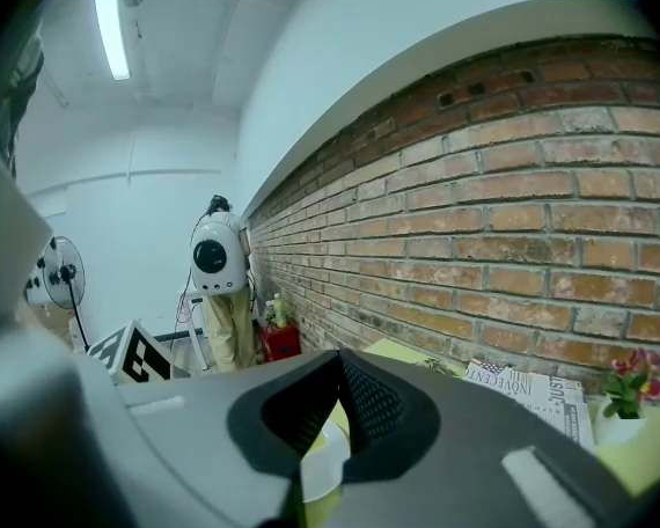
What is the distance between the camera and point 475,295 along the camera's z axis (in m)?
0.296

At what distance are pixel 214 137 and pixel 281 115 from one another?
6.972 ft

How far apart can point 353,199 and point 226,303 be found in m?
1.226

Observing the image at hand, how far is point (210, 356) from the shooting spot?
1645 millimetres

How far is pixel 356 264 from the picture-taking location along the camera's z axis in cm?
59.6

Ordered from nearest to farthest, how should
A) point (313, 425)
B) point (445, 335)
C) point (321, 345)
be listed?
point (313, 425) < point (445, 335) < point (321, 345)

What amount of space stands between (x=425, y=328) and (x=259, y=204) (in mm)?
1711

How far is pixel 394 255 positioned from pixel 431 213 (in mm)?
149

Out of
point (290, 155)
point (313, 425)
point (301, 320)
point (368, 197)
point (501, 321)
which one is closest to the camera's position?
point (313, 425)

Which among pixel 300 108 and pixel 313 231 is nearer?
pixel 300 108

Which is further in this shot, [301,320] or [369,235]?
[301,320]

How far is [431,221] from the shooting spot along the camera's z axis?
366mm

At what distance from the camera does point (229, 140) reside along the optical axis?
6.643ft

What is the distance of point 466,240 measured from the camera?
12.02 inches

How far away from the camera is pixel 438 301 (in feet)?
1.206

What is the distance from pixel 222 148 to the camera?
78.69 inches

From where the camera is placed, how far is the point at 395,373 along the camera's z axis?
0.076 metres

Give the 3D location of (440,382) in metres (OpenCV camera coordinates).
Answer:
(0.052, 0.057, 0.064)

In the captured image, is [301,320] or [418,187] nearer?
[418,187]

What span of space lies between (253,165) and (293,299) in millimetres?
1049

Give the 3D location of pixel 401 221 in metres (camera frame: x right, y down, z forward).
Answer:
(0.187, -0.113, 0.434)

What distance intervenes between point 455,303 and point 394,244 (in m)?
0.218

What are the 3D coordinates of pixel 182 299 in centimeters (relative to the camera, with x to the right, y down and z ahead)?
(-126.9, 29.4, 125.0)
